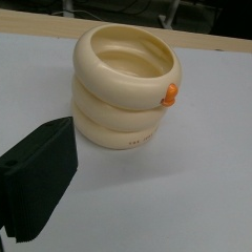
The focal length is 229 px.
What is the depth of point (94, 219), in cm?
20.4
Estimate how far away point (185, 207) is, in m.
0.24
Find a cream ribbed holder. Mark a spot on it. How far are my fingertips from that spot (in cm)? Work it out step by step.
Where the fingertips would meet: at (176, 130), depth ≈ 11.2 cm
Cream ribbed holder: at (125, 85), depth ≈ 18.4 cm
Ahead = object depth - fingertip depth = 18.4 - 11.2 = 7.2 cm
Right of the fingertips ≈ -3.5 cm
Down from the fingertips ≈ -3.5 cm
Total distance = √(ahead² + right² + down²) = √(7.2² + (-3.5)² + (-3.5)²) = 8.7 cm
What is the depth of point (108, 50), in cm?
24.1
